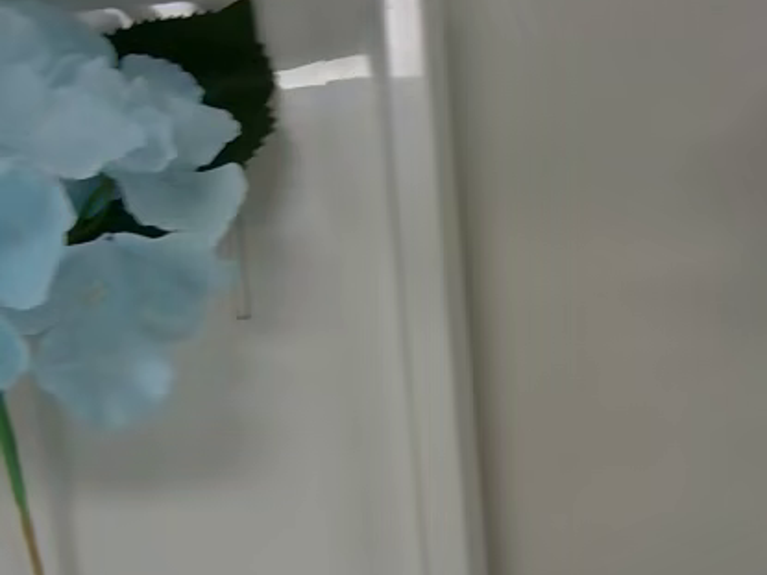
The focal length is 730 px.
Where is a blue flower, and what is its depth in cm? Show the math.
Pixel: (106, 333)
Endpoints: (58, 397), (183, 235)
Apparent size = √((183 - 58)² + (397 - 235)²) = 205 px
True size ≈ 5.3 cm
Depth = focal length · true size / apparent size = 730 · 5.3 / 205 = 18.9 cm
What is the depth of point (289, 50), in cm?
23.4
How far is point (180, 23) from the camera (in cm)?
22.3
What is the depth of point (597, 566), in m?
0.259
